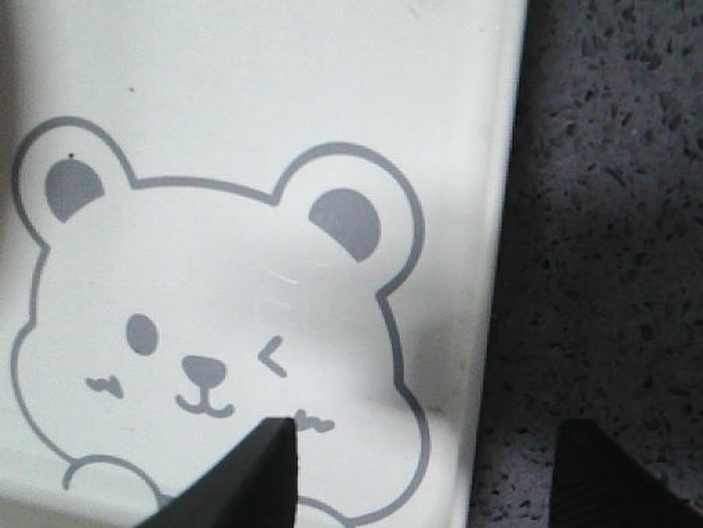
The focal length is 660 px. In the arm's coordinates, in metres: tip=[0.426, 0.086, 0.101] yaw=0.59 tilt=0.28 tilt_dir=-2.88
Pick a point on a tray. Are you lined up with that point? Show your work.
Tray: pixel (251, 198)
Going straight down, the gripper lands at: (460, 408)
Gap right in the image ≈ -0.052 m
Gap up in the image ≈ 0.041 m
Image right, in the arm's axes = (cos(yaw), sin(yaw)) = (cos(0.59), sin(0.59)) = (0.831, 0.556)
Image up, in the arm's axes = (-sin(yaw), cos(yaw)) = (-0.556, 0.831)
Move = gap right × image right + gap up × image up = -0.052 × (0.831, 0.556) + 0.041 × (-0.556, 0.831) = (-0.066, 0.005) m
Target = tip + move = (0.426, 0.086) + (-0.066, 0.005) = (0.360, 0.091) m
Distance to move = √((-0.066)² + 0.005²) = 0.066 m
Lined up (within 0.02 m)? 0.066 ≥ 0.02, so no
